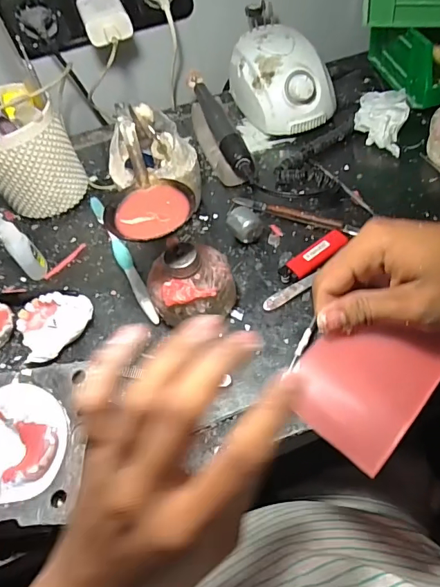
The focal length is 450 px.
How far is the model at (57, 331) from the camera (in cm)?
41.1
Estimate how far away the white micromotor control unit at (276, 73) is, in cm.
56.9
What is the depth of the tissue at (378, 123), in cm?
54.6
